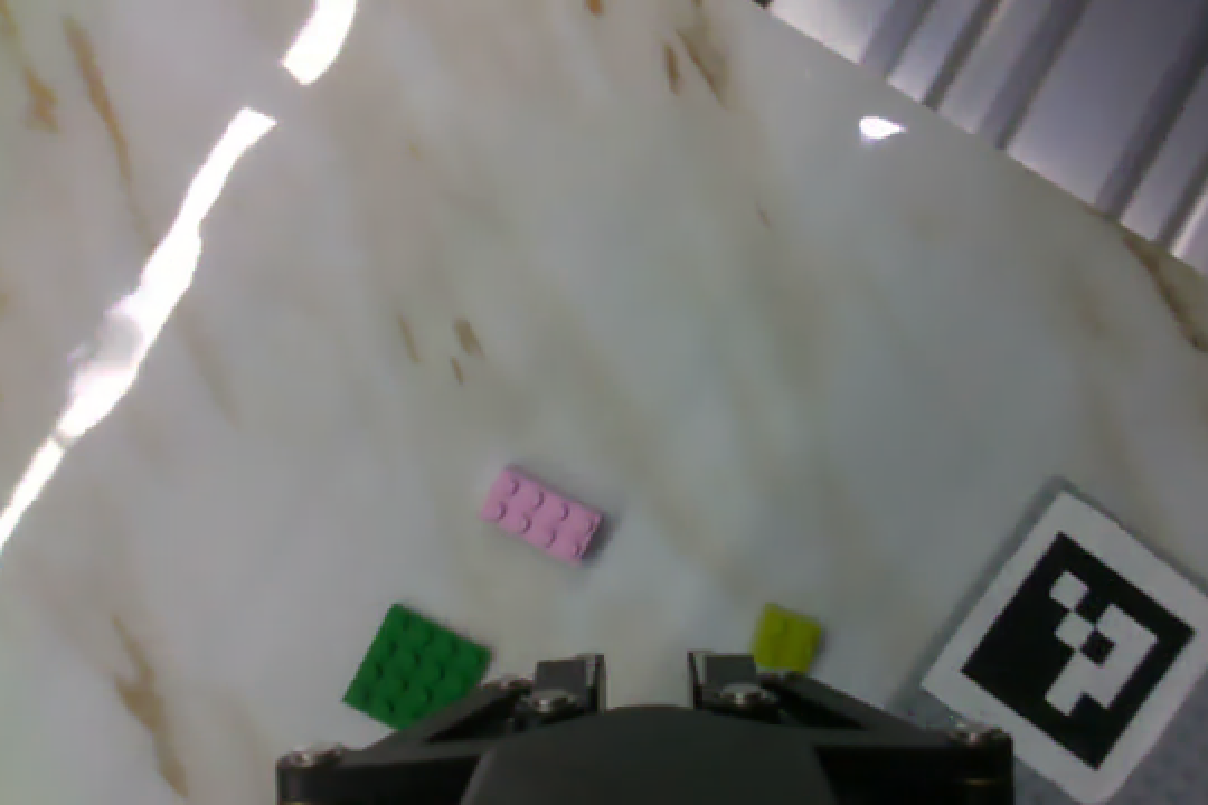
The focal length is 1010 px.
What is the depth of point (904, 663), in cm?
30.0
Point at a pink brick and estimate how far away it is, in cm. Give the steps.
Pixel: (551, 522)
Opposite edges: (490, 490), (589, 541)
Apparent size = √((589 - 490)² + (541 - 490)²) = 111 px
True size ≈ 3.2 cm
Distance from the camera = focal length × true size / apparent size = 1010 × 3.2 / 111 = 29.1 cm
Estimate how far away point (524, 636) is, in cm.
30.0
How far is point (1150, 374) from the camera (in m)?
0.300
